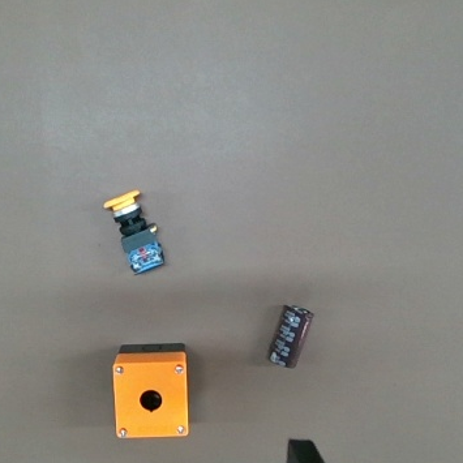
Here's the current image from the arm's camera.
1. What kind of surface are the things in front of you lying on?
They are lying on a plain, smooth grey surface.
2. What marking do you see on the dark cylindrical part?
Pale printed lettering
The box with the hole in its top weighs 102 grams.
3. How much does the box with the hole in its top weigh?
The box with the hole in its top weighs 102 grams.
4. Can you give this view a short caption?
Electrical parts on a grey surface
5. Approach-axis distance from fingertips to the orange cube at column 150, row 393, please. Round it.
33 centimeters.
